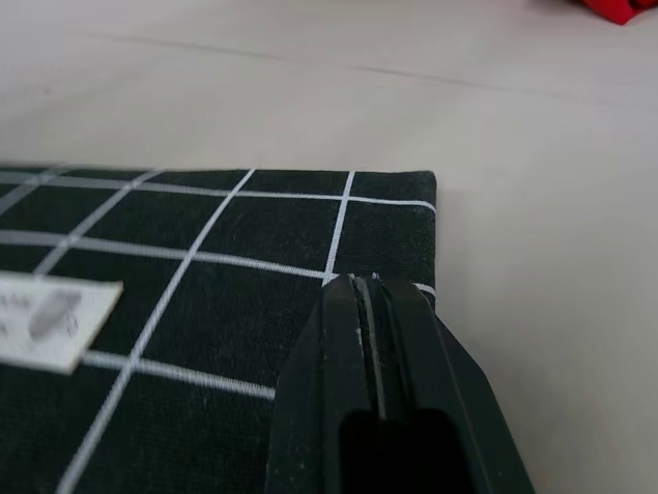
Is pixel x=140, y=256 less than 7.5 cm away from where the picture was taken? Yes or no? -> No
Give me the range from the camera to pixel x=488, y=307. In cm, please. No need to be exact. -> 13 cm
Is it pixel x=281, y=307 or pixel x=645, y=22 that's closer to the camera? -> Pixel x=281, y=307
